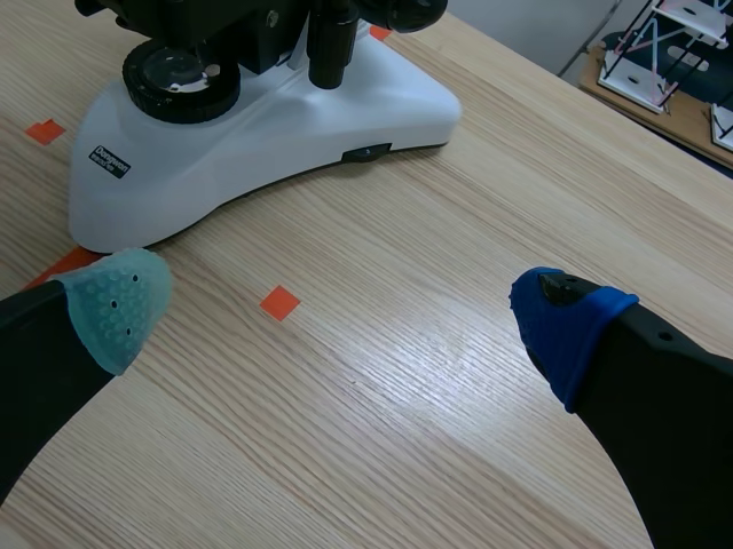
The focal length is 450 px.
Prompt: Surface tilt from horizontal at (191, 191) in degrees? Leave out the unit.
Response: 83

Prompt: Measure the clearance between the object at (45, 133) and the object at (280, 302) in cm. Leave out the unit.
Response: 19.4

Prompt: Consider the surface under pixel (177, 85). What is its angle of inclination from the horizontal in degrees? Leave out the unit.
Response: 2

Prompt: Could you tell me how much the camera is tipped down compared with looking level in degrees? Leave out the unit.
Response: 61

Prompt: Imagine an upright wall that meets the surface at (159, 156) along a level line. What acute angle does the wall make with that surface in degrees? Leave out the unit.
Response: 64

